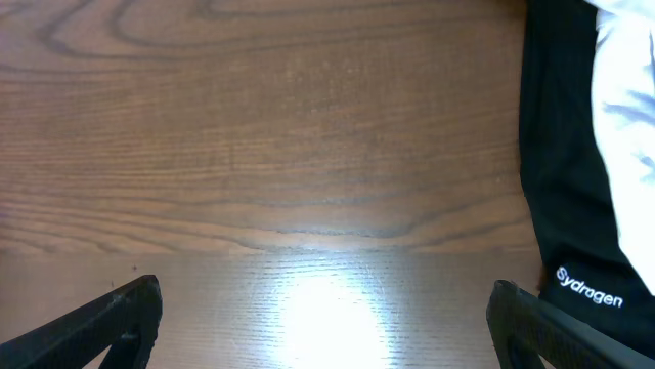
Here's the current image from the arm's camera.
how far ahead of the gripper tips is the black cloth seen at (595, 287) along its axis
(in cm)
12.2 centimetres from the fingertips.

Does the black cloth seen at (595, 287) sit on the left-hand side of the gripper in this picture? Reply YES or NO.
NO.

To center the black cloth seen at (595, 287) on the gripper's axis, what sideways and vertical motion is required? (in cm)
The gripper should go 20.3 centimetres right and 10.3 centimetres down.

